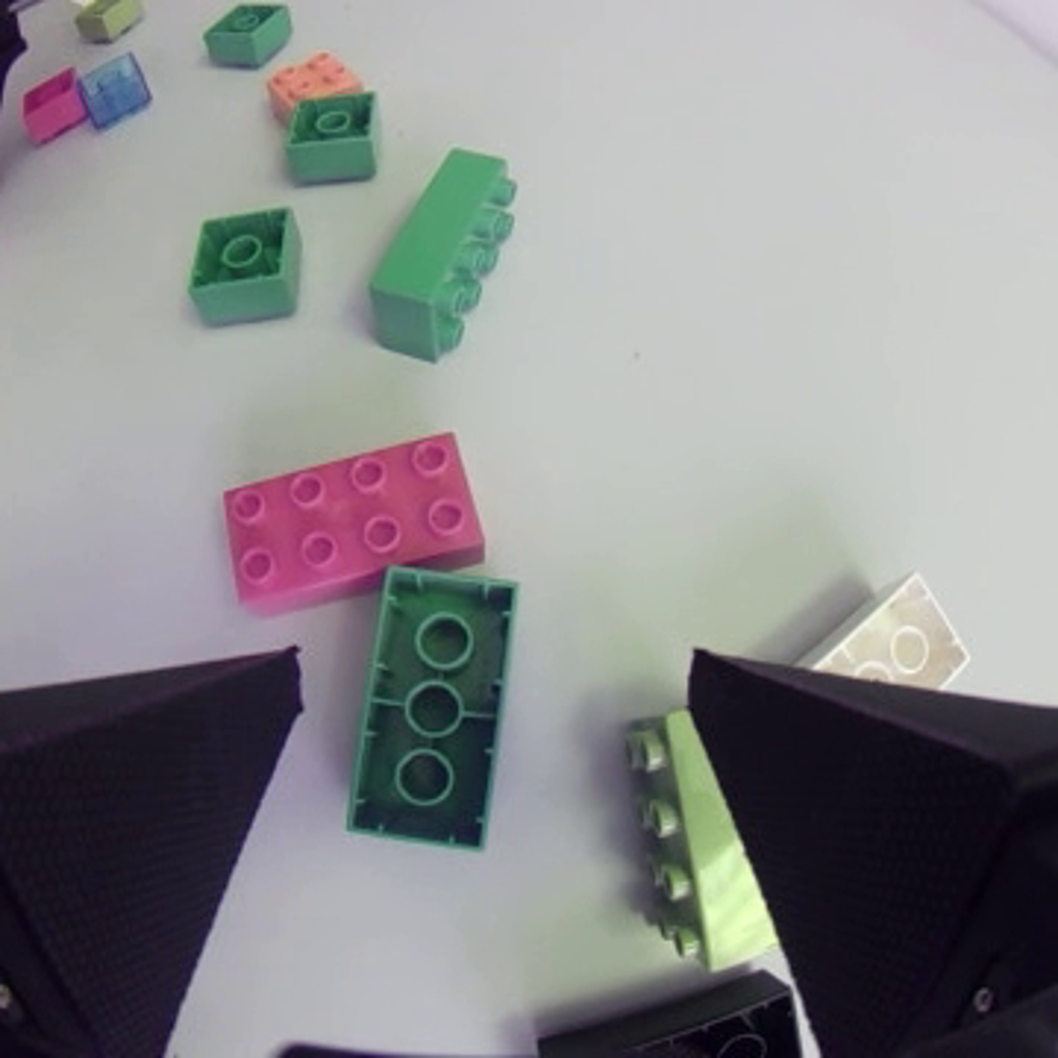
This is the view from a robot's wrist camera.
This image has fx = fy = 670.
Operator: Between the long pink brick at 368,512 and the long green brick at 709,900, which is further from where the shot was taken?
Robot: the long pink brick
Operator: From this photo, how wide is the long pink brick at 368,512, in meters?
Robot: 0.034 m
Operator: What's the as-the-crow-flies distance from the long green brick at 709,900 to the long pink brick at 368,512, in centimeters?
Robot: 12.2 cm
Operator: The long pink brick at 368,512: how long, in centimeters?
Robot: 6.1 cm
